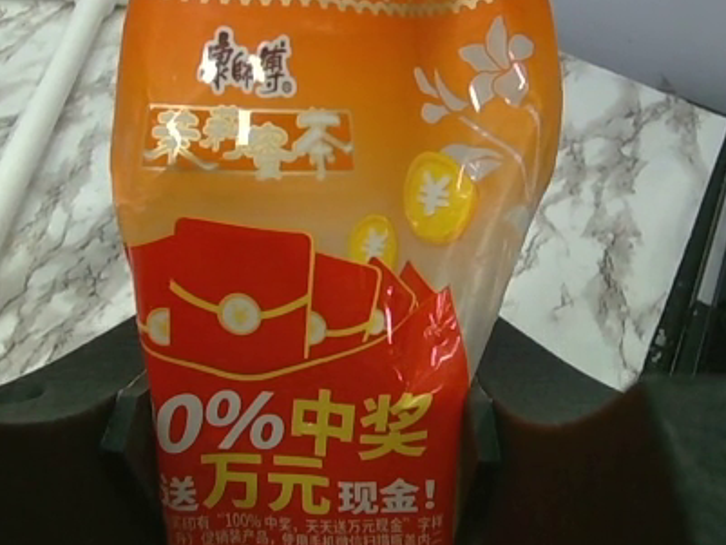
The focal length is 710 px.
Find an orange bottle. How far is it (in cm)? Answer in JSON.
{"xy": [337, 180], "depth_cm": 7.3}
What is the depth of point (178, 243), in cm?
7.2
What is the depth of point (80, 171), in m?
0.516
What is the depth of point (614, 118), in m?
0.635
